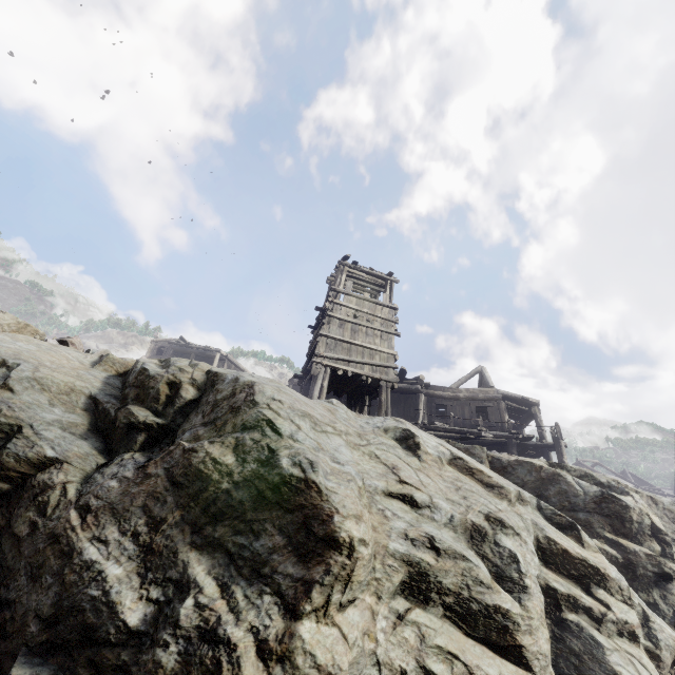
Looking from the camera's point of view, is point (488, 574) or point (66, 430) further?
point (66, 430)

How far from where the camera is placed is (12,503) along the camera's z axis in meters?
4.29

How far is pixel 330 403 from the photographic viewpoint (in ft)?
22.0

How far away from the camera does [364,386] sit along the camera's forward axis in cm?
1597

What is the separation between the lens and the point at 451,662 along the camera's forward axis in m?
3.45

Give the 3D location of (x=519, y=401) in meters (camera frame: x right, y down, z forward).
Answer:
(11.31, 3.97, 20.98)

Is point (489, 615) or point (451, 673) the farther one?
point (489, 615)

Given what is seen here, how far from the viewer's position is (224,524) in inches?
136

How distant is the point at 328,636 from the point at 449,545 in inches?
76.2

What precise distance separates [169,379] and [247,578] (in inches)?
132

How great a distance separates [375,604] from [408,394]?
19621 millimetres

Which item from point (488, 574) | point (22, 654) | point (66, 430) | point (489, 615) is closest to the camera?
point (22, 654)

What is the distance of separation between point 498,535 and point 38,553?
18.5ft

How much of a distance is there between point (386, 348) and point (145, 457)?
39.0 ft

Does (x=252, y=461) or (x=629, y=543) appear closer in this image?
(x=252, y=461)

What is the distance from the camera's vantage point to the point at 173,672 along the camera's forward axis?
272 centimetres

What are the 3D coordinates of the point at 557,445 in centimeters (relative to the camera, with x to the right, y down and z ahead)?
(1122, 552, 1722)

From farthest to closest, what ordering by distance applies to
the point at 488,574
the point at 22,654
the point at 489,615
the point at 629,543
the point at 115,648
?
the point at 629,543 → the point at 488,574 → the point at 489,615 → the point at 22,654 → the point at 115,648

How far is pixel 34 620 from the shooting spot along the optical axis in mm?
3318

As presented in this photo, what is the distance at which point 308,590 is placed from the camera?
2959mm

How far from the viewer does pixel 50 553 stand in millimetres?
3525

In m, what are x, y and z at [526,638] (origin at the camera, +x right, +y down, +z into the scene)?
(2.31, 3.68, 4.12)

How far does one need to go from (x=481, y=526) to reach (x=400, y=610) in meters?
1.79
